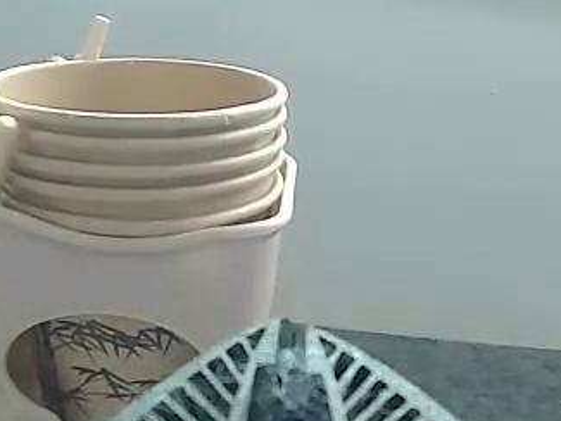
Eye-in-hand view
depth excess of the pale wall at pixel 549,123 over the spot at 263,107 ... 25.2 cm
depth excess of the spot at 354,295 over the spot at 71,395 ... 28.1 cm
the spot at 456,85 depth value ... 43.3 cm
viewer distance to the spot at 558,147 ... 43.8 cm
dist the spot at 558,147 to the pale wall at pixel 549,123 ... 1.5 cm
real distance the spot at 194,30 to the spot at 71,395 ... 28.2 cm
